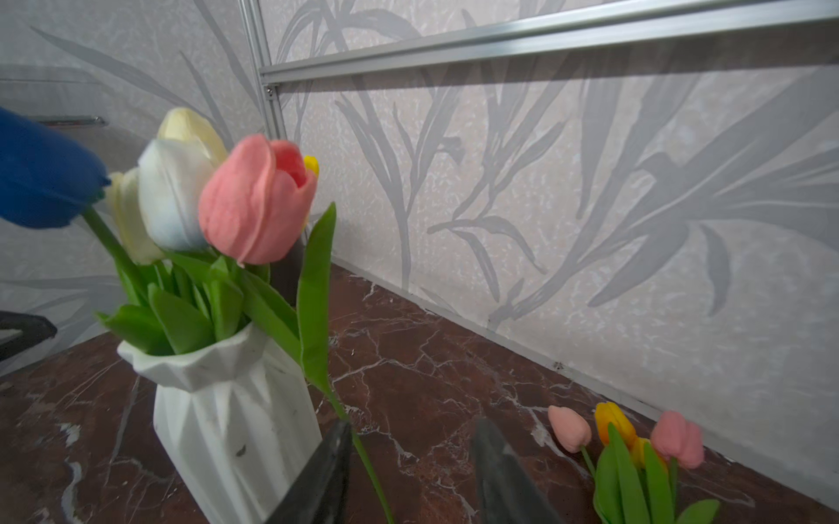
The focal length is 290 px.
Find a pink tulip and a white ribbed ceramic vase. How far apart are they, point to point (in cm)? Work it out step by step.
Pink tulip: at (258, 195), depth ~ 9.9 cm
White ribbed ceramic vase: at (237, 430), depth ~ 15.5 cm
Difference in the image plane ~ 11.1 cm
Depth difference = 15.5 - 9.9 = 5.6 cm
Distance = sqrt(difference in the image plane**2 + depth difference**2) = sqrt(11.1**2 + 5.6**2) = 12.4 cm
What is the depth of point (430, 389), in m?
0.41
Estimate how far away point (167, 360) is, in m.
0.13
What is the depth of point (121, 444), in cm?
35.9
